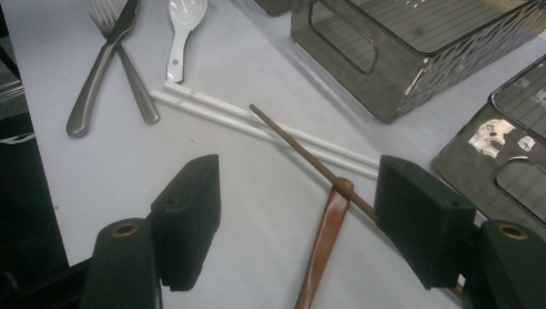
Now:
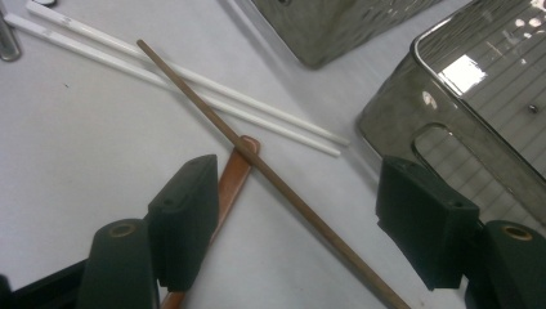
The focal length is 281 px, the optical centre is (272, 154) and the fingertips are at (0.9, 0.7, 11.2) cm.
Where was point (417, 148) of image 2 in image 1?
[499, 182]
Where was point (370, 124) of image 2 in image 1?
[446, 166]
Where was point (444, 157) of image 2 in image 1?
[528, 188]
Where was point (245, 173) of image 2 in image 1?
[343, 208]
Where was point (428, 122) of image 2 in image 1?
[509, 159]
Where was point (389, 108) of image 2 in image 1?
[467, 150]
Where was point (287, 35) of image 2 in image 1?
[364, 97]
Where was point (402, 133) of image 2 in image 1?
[481, 171]
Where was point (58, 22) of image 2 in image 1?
[187, 94]
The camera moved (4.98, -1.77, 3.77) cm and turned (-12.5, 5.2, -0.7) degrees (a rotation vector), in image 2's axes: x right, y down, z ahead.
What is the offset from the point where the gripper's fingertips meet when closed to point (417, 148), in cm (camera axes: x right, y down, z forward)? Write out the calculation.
In image 1: (499, 182)
Lens distortion: small
Corrected for the turn = (499, 182) rotated by (12.5, -5.2, 0.7) degrees = (460, 123)
Shift in x = 460 − 417 = 43 px
Pixels from centre = 460 − 272 = 188 px
Depth = (focal length × move right − pixels from centre × move ahead) ÷ shift = (281 × 4.98 − 188 × 3.77) ÷ 43 = (1399.38 − 708.76) ÷ 43 = 690.62 ÷ 43 = 16.1 cm
Right of the camera = (x − centre x) × depth ÷ focal length = (417 − 272) × 16.1 ÷ 281 = 8.3 cm
Down from the camera = (y − centre y) × depth ÷ focal length = (148 − 154) × 16.1 ÷ 281 = -0.3 cm
Offset = (right, down, depth) − fingertips = (8.3, -0.3, 16.1) − (0.9, 0.7, 11.2) = (7.4, -1.0, 4.9) cm
Is that point where the fingertips would close? no
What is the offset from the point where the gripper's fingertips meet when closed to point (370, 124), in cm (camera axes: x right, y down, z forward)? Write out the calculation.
In image 1: (446, 166)
Lens distortion: small
Corrected for the turn = (446, 166) rotated by (12.5, -5.2, 0.7) degrees = (415, 107)
Shift in x = 415 − 370 = 45 px
Pixels from centre = 415 − 272 = 143 px
Depth = (focal length × move right − pixels from centre × move ahead) ÷ shift = (281 × 4.98 − 143 × 3.77) ÷ 45 = (1399.38 − 539.11) ÷ 45 = 860.27 ÷ 45 = 19.1 cm
Right of the camera = (x − centre x) × depth ÷ focal length = (370 − 272) × 19.1 ÷ 281 = 6.7 cm
Down from the camera = (y − centre y) × depth ÷ focal length = (124 − 154) × 19.1 ÷ 281 = -2.0 cm
Offset = (right, down, depth) − fingertips = (6.7, -2.0, 19.1) − (0.9, 0.7, 11.2) = (5.8, -2.7, 7.9) cm
Is that point where the fingertips would close? no
